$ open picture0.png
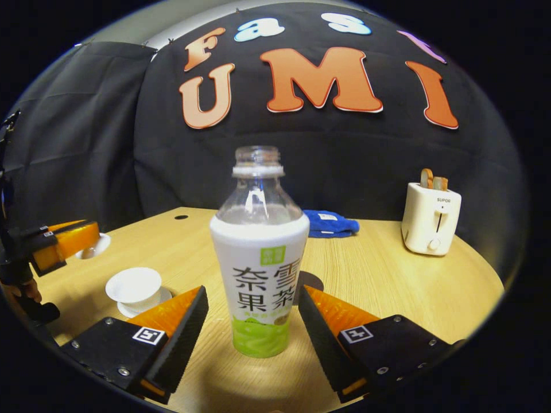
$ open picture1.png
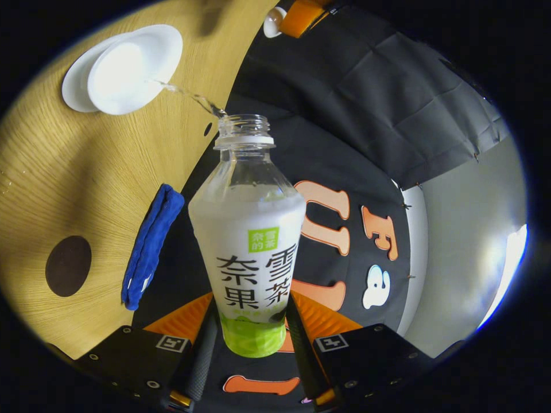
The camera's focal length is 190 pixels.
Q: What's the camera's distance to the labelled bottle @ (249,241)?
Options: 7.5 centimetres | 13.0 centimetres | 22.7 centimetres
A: 7.5 centimetres
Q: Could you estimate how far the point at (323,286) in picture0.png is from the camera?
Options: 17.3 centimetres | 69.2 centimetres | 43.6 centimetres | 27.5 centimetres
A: 27.5 centimetres
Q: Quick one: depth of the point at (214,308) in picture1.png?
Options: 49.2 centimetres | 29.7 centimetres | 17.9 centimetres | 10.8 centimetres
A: 10.8 centimetres
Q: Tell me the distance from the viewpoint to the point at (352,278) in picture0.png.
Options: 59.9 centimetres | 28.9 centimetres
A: 28.9 centimetres
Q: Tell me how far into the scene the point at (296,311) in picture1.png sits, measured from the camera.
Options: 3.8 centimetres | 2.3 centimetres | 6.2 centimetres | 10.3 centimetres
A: 10.3 centimetres
